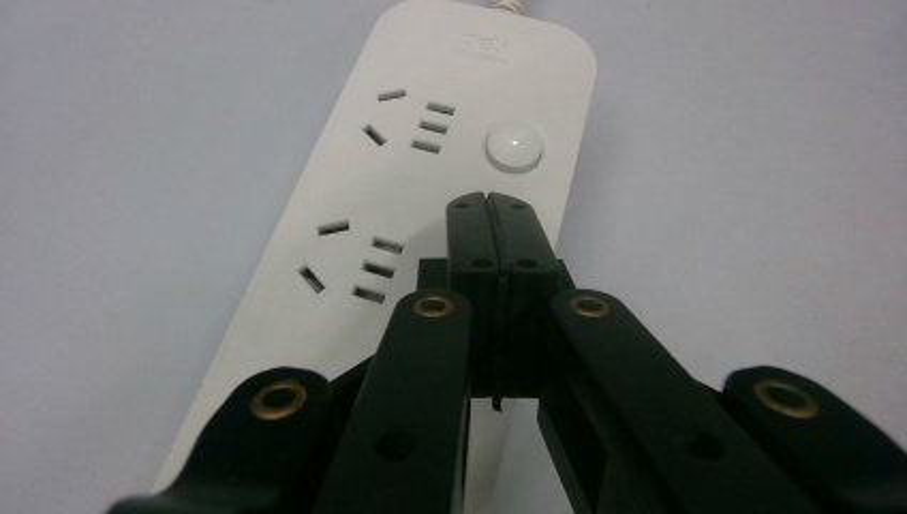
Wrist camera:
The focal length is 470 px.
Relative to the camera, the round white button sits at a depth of 12.4 centimetres.
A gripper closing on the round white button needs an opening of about 1.5 centimetres.
